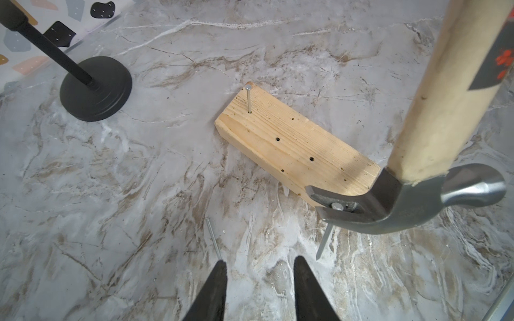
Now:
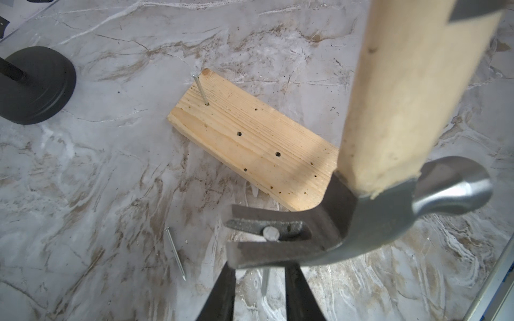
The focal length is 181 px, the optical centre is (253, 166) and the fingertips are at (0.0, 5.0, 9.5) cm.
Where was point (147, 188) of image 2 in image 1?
[190, 182]
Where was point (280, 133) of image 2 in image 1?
[314, 141]
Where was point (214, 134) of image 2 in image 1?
[256, 138]
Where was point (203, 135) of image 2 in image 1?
[246, 138]
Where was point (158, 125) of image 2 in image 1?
[201, 128]
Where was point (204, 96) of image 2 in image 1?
[248, 105]
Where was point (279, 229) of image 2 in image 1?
[342, 204]
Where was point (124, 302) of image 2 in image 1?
[167, 281]
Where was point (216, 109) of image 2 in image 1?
[257, 117]
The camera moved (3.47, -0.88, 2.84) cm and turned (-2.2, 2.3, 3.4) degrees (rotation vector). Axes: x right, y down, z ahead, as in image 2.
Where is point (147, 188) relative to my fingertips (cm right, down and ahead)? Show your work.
Match in image 1: (190, 182)
Lens distortion: small
Without the rotation = (190, 182) rotated by (2.2, -2.3, -3.4) degrees = (183, 179)
Disparity in x = 183 - 147 = 36 px
Pixels from centre = 183 - 253 = -70 px
Depth = (focal length * move right - pixels from centre * move ahead) / disparity = (181 * 3.47 - (-70) * 2.84) / 36 = (628.07 - (-198.8)) / 36 = 826.87 / 36 = 23.0 cm
Right of the camera ~ -13.6 cm
Down from the camera ~ 2.6 cm
From the fingertips = (right, down, depth) - fingertips = (-13.6, 2.6, 23.0) - (0.0, 5.0, 9.5) = (-13.6, -2.4, 13.5) cm
Between the fingers? no
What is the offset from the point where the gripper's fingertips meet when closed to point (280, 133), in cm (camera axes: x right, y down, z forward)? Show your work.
Match in image 1: (314, 141)
Lens distortion: small
Without the rotation = (314, 141) rotated by (2.2, -2.3, -3.4) degrees = (305, 131)
Disparity in x = 305 - 280 = 25 px
Pixels from centre = 305 - 253 = 52 px
Depth = (focal length * move right - pixels from centre * move ahead) / disparity = (181 * 3.47 - 52 * 2.84) / 25 = (628.07 - 147.68) / 25 = 480.39 / 25 = 19.2 cm
Right of the camera ~ 2.9 cm
Down from the camera ~ -3.3 cm
From the fingertips = (right, down, depth) - fingertips = (2.9, -3.3, 19.2) - (0.0, 5.0, 9.5) = (2.9, -8.3, 9.7) cm
Between the fingers? no
